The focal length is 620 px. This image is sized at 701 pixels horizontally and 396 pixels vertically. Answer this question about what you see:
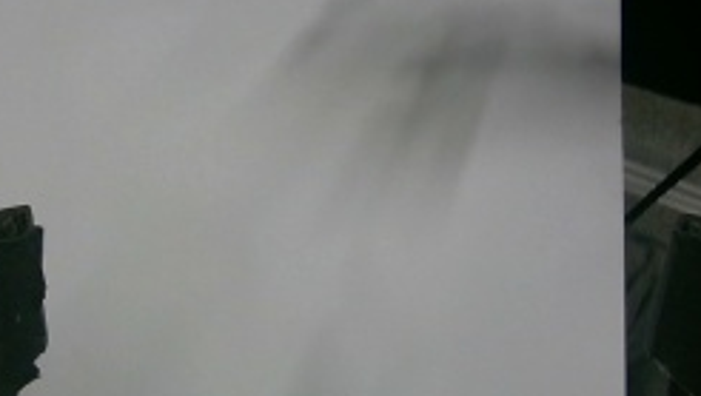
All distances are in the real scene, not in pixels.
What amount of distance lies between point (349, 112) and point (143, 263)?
0.146 metres

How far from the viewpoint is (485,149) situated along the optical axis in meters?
0.343

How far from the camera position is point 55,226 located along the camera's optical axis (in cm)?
25.3

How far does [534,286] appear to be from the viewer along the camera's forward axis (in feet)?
0.930

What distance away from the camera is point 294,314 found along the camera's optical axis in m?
0.248

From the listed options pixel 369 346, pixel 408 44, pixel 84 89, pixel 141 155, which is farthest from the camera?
pixel 408 44

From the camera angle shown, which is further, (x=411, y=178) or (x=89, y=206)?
(x=411, y=178)

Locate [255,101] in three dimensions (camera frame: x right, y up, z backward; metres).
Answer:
(-0.052, 0.052, -0.334)

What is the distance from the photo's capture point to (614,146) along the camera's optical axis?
367 millimetres

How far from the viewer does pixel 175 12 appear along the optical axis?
14.84 inches

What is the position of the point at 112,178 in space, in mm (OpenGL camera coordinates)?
(-110, 9, -277)

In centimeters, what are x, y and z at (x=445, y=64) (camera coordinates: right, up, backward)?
(5.8, 8.3, -39.3)

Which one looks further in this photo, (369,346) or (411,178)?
(411,178)

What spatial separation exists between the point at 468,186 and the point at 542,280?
2.38 inches

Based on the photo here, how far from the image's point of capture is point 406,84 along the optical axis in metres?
0.370

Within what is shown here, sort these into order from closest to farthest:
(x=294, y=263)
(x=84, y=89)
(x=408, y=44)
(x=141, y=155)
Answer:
(x=294, y=263)
(x=141, y=155)
(x=84, y=89)
(x=408, y=44)

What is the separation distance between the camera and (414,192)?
0.309 m

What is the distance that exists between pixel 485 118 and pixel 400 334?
0.160 m

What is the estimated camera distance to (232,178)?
29.2 cm

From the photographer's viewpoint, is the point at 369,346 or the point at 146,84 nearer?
the point at 369,346

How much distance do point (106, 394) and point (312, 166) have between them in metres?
0.146

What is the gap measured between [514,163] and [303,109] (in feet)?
0.381

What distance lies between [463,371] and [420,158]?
0.397ft
